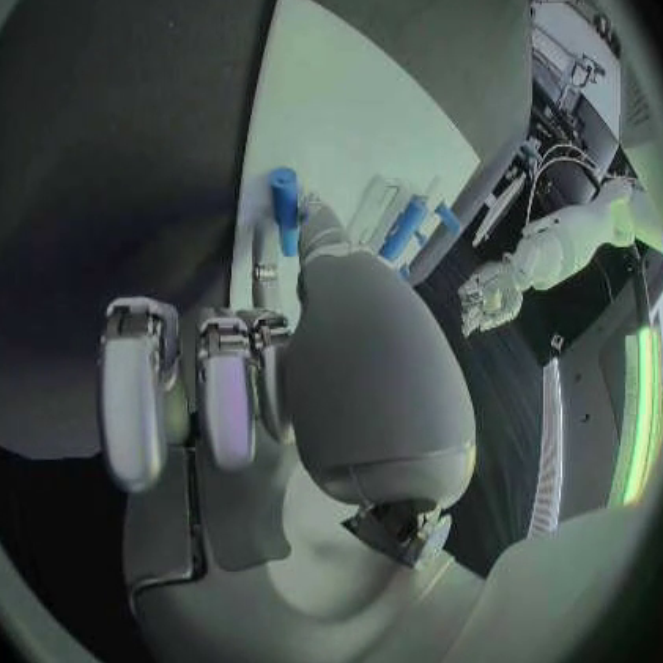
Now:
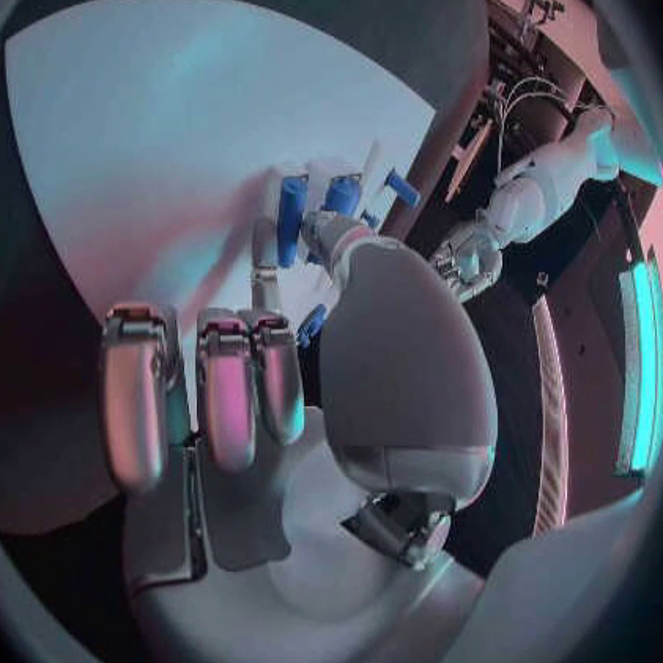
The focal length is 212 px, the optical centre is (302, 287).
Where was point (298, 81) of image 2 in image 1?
[408, 119]
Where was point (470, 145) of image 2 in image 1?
[502, 195]
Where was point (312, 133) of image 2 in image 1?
[405, 157]
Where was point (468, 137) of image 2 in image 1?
[502, 188]
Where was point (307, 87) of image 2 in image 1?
[411, 125]
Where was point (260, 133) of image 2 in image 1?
[381, 146]
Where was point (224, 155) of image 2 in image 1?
[360, 152]
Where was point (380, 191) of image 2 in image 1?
[431, 215]
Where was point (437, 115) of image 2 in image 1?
[480, 162]
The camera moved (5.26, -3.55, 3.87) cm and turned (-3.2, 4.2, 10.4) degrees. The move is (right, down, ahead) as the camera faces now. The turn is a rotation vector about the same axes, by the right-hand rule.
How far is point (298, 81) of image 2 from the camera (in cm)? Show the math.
In image 1: (408, 119)
Lens distortion: too large to triangulate
Depth by eye ≈ 9.0 cm
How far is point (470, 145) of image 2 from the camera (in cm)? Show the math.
In image 1: (502, 195)
Lens distortion: too large to triangulate
Depth by eye ≈ 104.1 cm
